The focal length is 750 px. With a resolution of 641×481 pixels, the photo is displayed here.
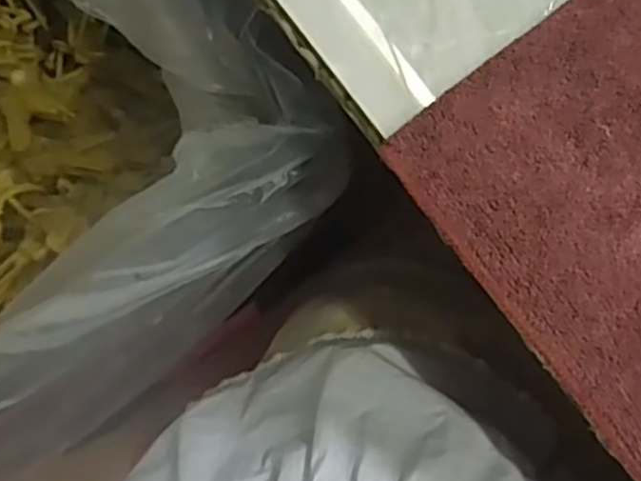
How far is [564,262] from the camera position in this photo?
0.953ft

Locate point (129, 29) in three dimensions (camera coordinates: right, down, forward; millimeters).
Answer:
(-105, -120, 433)

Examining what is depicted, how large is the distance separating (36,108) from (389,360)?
1.036 ft

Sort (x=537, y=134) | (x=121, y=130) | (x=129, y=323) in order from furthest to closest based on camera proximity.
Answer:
(x=121, y=130) > (x=129, y=323) > (x=537, y=134)

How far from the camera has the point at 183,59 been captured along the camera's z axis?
16.81 inches

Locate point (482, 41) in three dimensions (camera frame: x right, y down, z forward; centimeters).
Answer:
(6.9, -8.5, 30.8)

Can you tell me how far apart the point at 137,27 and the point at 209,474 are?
0.249m

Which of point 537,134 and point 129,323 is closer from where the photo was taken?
point 537,134

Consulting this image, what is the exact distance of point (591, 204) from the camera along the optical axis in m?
0.291

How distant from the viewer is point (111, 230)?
41.8 centimetres

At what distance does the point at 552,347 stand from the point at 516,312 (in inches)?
0.76

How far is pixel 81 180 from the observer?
0.572m

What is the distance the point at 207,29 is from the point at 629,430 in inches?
11.43

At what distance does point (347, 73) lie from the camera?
312 mm

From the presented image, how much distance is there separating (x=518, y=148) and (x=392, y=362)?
18.9 cm

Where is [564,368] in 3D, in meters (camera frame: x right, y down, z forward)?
(0.097, 0.050, 0.288)

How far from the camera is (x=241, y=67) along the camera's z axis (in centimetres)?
40.8

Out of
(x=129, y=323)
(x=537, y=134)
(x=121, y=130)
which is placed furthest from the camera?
(x=121, y=130)

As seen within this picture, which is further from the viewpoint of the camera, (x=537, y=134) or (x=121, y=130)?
(x=121, y=130)

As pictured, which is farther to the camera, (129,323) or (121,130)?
(121,130)

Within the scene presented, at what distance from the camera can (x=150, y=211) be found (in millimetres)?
410

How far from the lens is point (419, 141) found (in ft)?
0.970
